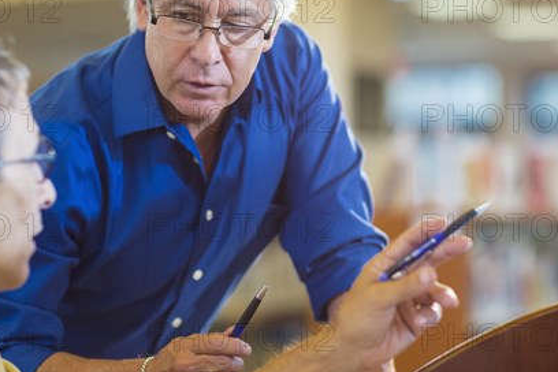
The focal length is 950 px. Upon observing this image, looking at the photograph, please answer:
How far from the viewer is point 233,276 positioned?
5.58 ft

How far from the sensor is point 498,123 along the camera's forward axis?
7.94 m

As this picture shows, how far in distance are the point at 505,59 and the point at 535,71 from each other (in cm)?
35

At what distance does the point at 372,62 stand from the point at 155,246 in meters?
5.68

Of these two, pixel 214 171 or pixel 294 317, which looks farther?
pixel 294 317

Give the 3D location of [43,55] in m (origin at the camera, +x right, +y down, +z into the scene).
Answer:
(-2.09, -1.16, 8.36)

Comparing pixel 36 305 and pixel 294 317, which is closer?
pixel 36 305

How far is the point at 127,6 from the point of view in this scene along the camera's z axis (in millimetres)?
1680

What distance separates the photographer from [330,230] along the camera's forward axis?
1.60 metres

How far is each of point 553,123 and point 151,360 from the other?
5613 millimetres

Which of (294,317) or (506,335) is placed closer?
(506,335)

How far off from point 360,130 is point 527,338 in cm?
526

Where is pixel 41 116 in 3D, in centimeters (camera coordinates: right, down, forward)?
(-37, -11, 146)

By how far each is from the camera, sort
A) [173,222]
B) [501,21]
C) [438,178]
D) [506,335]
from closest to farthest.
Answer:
[506,335] → [173,222] → [438,178] → [501,21]

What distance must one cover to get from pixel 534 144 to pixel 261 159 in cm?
380

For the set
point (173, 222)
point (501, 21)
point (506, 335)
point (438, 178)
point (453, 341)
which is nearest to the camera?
point (506, 335)

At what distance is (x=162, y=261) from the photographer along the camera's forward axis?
1571 millimetres

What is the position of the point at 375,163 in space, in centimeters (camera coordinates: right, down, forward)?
(60, -14, 584)

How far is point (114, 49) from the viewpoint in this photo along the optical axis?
1.60m

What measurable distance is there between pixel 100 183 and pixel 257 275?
414 cm

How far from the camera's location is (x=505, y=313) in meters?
4.82

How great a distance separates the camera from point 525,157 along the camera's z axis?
16.3ft

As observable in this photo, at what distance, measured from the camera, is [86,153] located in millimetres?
1448
